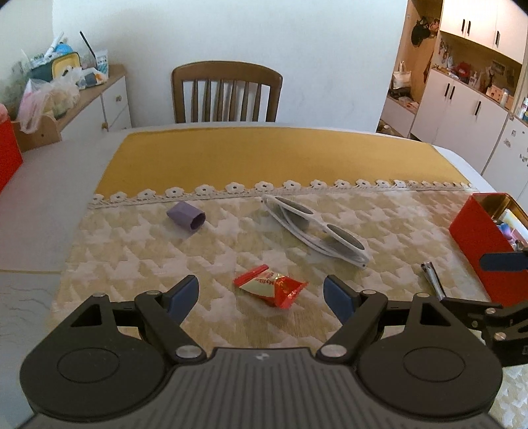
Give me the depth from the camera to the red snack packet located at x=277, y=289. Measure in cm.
about 16.9 cm

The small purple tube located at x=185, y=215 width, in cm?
about 2.2 cm

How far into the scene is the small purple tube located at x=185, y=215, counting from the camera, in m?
about 0.223 m

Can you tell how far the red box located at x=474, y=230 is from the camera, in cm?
about 22.3 cm

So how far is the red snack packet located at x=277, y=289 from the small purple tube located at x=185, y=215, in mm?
about 112 mm

